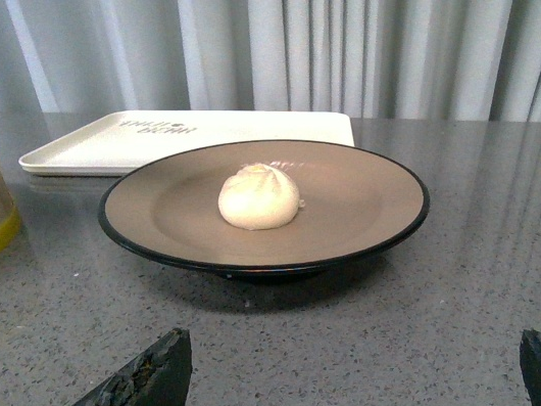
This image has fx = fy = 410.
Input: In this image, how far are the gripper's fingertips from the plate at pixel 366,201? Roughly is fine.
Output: 0.22 m
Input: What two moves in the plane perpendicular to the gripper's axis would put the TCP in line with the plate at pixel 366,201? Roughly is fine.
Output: right: 0.03 m, down: 0.05 m
